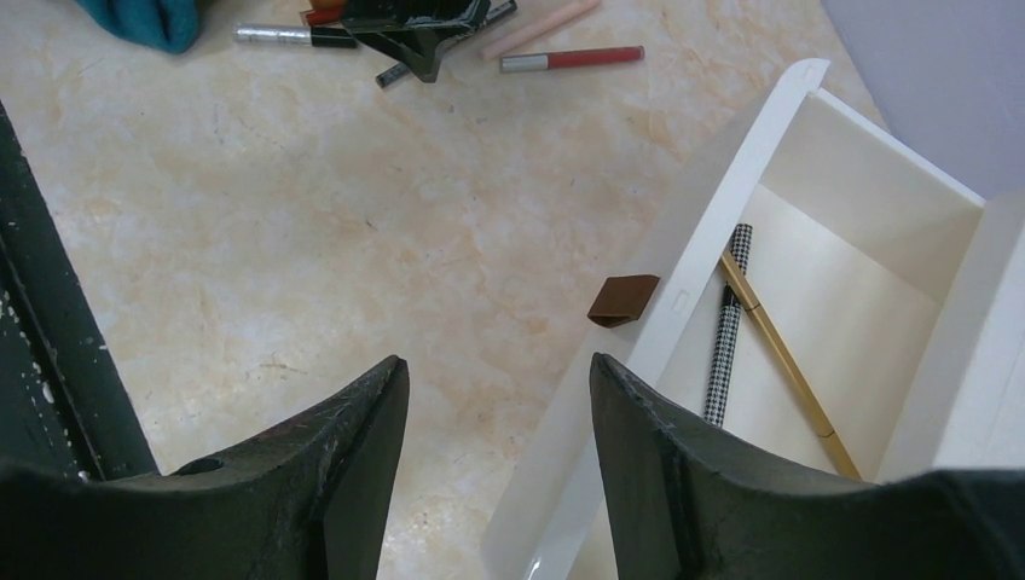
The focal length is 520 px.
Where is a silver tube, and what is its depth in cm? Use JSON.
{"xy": [250, 33], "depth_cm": 39.6}
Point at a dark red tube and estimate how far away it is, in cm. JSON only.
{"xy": [624, 53], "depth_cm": 46.1}
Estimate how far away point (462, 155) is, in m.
0.42
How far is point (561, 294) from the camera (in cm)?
42.2
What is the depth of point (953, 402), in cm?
18.5
